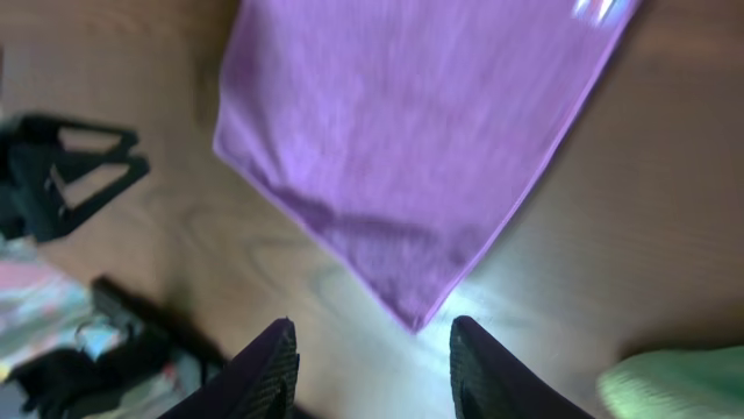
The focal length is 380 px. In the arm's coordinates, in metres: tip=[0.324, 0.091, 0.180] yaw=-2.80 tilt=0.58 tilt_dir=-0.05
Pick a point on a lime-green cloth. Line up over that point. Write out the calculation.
Lime-green cloth: at (667, 384)
Going straight down, the gripper lands at: (516, 207)
Offset right in the image ≈ 0.091 m
Offset up in the image ≈ -0.079 m
Image right, in the arm's axes = (cos(yaw), sin(yaw)) = (cos(-2.80), sin(-2.80)) = (-0.942, -0.335)
Image up, in the arm's axes = (-sin(yaw), cos(yaw)) = (0.335, -0.942)
Move = offset right * image right + offset up * image up = 0.091 * (-0.942, -0.335) + (-0.079) * (0.335, -0.942) = (-0.112, 0.044) m
Goal = tip + move = (0.324, 0.091) + (-0.112, 0.044) = (0.212, 0.135) m
Length of the move = sqrt((-0.112)^2 + 0.044^2) = 0.120 m
Lined up before moving (within 0.02 m)? 0.120 >= 0.02, so no
